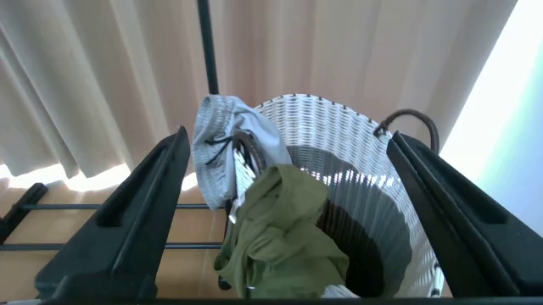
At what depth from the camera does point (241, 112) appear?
451 millimetres

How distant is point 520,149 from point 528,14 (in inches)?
13.00

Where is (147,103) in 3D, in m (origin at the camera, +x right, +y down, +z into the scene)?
(-0.395, -0.164, 0.891)

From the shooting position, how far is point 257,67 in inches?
33.62

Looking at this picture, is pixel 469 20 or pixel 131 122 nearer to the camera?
pixel 469 20

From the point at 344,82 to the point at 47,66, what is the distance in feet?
2.922

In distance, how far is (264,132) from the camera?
45.5 cm

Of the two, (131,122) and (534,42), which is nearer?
(534,42)

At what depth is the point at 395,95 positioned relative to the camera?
0.874 m

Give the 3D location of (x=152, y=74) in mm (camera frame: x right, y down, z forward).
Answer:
(-353, -241, 831)

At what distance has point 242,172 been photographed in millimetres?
432

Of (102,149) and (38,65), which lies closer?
(38,65)

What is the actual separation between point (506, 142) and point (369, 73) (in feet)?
1.363

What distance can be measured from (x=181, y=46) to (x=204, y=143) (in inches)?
17.36

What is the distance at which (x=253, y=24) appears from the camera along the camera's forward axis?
770 millimetres

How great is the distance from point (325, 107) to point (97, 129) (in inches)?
30.25

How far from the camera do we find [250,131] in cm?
45.6

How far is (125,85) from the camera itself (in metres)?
0.830

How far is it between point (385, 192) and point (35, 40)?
0.963 m

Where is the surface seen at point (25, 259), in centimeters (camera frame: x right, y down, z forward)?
(-69.3, 30.0, 77.8)

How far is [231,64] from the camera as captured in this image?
0.830 meters
